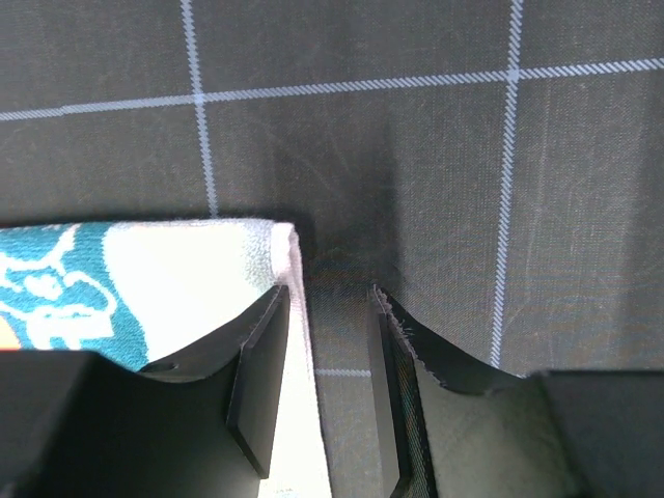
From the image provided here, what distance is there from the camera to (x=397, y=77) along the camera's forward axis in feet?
0.428

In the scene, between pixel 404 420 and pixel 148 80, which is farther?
pixel 148 80

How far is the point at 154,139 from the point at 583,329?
0.559 feet

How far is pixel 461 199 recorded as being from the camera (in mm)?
138

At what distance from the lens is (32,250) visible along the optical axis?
0.162 metres

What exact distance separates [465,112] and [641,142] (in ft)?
0.181

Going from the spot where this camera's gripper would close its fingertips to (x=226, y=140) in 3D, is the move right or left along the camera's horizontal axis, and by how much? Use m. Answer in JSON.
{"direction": "left", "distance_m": 0.035}

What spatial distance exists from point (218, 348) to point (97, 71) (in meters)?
0.119

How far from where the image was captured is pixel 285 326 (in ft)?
0.440

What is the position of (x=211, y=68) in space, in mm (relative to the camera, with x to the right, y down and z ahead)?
(-42, -61, 138)

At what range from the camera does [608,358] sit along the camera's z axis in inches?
5.77

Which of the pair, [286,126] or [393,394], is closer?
[393,394]

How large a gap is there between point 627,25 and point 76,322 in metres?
0.224

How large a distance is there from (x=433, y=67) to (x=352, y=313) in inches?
3.56

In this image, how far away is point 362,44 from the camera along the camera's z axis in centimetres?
12.9

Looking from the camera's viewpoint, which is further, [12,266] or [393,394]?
[12,266]

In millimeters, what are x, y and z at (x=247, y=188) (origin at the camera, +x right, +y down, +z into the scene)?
(-31, -22, 148)

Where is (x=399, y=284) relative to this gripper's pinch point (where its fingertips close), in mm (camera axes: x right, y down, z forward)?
(27, -5, 1)

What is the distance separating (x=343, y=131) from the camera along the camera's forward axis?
138mm

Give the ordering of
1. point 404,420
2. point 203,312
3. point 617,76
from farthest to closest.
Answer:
point 203,312, point 617,76, point 404,420

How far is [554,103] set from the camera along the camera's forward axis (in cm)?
12.6

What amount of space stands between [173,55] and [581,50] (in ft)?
0.429

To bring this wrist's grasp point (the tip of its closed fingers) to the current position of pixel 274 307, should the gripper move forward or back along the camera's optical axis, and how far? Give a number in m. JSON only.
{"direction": "back", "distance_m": 0.033}

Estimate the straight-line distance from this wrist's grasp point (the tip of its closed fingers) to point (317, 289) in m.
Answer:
0.007

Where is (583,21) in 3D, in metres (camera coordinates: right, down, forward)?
(0.074, -0.067, 0.119)

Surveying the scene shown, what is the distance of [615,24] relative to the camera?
0.118 m

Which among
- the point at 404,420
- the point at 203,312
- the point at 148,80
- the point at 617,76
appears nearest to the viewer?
the point at 404,420
